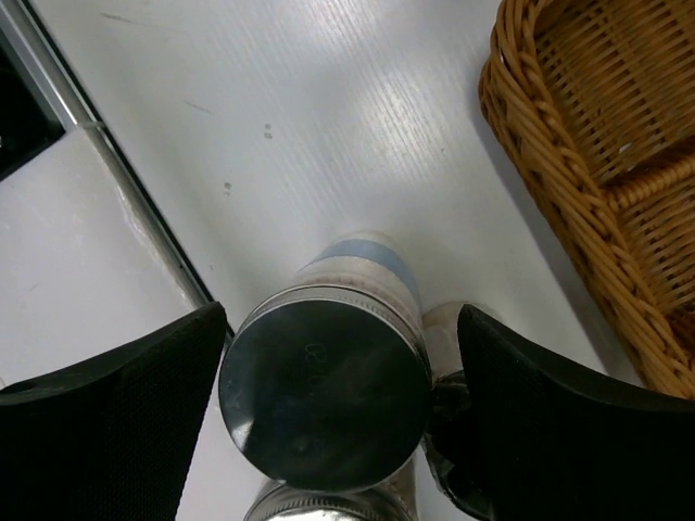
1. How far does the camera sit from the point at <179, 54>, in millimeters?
245 millimeters
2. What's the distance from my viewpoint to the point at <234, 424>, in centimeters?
11.4 centimeters
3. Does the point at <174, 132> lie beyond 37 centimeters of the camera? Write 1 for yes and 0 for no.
0
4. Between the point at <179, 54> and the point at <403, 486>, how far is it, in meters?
0.250 meters
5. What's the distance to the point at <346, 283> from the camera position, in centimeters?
12.1 centimeters
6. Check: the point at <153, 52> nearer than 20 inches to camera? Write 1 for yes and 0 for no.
1
